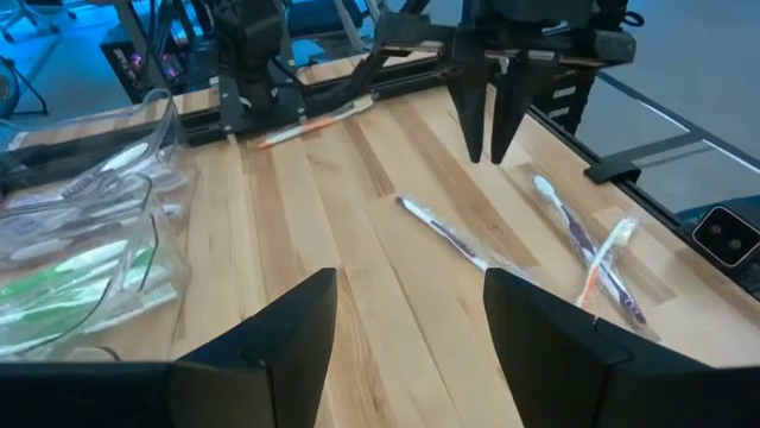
Exercise: find the lateral displacement from the fingertips to the toothbrush at <613, 285>. I need it in mm. Number only. Count right as positive.
193
Given the gripper's current pointing direction, how far ahead of the fingertips is the toothbrush at <613, 285> (mm)? Number only.
201
Vertically, in the tool's frame, how far is it from the tool tip's line to the toothbrush at <613, 285> (mm)? Number only. Count down as positive.
117
